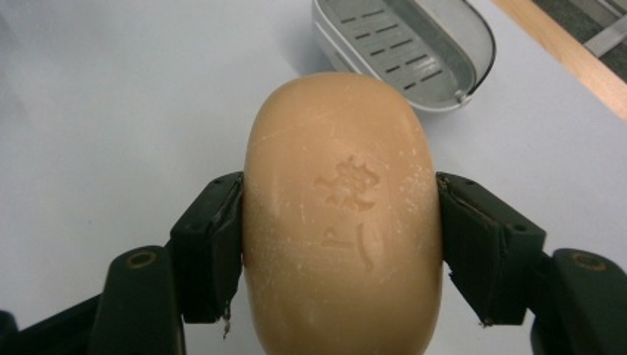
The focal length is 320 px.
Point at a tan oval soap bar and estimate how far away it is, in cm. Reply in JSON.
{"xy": [342, 241], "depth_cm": 7.5}
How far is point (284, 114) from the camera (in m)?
0.089
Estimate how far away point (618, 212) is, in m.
0.234
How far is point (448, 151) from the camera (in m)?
0.240
